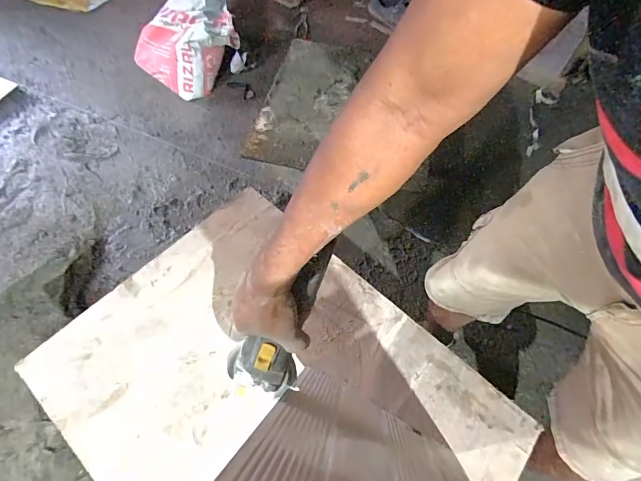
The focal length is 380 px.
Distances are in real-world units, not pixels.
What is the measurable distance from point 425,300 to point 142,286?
851 mm

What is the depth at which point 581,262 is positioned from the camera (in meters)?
0.534

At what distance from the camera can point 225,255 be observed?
83.5 centimetres

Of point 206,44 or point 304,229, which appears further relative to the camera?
point 206,44

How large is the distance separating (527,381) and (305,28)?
1810 millimetres

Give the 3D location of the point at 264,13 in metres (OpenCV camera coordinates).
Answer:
(-0.269, -1.095, 1.790)

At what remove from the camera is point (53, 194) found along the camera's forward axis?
126.8cm

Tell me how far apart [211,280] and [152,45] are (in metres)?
1.149

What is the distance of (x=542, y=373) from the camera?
1.185m

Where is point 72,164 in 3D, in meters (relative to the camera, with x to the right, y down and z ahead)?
(-0.885, -0.273, 1.331)

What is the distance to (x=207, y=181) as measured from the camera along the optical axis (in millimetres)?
1368

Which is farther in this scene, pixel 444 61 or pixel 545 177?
pixel 545 177

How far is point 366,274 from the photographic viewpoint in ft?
4.194

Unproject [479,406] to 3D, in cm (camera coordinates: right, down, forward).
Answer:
(30.1, 31.2, 75.7)

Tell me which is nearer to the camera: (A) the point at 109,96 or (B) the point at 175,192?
(B) the point at 175,192

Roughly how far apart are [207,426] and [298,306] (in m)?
0.370

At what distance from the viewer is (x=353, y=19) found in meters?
1.917

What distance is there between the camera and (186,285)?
78.7cm

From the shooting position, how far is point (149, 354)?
2.372ft

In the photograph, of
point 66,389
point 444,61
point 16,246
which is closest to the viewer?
point 444,61

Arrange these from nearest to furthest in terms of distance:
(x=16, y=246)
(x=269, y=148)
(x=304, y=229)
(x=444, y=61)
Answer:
1. (x=444, y=61)
2. (x=304, y=229)
3. (x=269, y=148)
4. (x=16, y=246)

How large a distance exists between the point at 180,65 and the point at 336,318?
3.928 feet

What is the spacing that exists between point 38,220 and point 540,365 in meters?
1.624
